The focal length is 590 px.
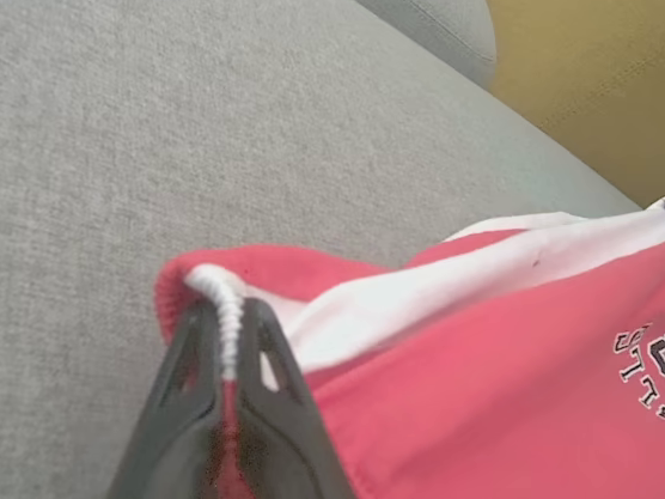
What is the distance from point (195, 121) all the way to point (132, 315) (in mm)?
72

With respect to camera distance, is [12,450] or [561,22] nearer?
[12,450]

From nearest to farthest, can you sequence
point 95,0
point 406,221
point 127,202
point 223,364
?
point 223,364, point 127,202, point 95,0, point 406,221

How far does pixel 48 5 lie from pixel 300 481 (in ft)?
0.498

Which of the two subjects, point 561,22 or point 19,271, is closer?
point 19,271

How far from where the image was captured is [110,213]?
137 millimetres

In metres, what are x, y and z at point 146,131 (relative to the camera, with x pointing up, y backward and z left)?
(0.033, -0.159, 0.052)

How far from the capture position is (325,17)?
0.290 m

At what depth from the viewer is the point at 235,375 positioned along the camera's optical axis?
0.277 feet

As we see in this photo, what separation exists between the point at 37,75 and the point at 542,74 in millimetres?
673

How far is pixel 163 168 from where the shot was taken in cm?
15.7

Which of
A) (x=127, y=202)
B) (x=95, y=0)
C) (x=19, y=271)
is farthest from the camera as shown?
(x=95, y=0)

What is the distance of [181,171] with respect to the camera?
0.528 ft

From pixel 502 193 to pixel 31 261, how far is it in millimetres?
255

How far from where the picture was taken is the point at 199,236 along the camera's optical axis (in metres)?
0.154

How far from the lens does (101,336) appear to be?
4.74 inches

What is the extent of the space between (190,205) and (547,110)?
641 millimetres

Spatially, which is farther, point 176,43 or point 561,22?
point 561,22

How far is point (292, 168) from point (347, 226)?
0.089ft

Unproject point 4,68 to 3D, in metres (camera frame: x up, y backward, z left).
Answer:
(0.046, -0.135, 0.081)

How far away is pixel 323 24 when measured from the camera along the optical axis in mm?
282

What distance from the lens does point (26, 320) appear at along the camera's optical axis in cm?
11.0

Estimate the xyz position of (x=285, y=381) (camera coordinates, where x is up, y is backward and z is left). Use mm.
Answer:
(-19, -84, 7)
